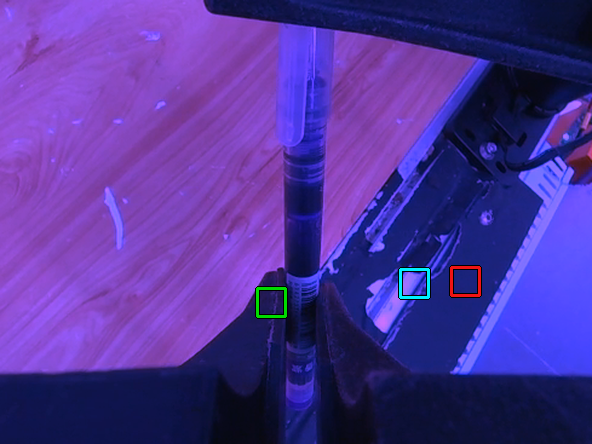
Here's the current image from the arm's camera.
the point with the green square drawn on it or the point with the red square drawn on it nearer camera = The point with the green square drawn on it.
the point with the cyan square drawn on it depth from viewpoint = 0.32m.
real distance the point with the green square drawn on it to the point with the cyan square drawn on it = 0.22m.
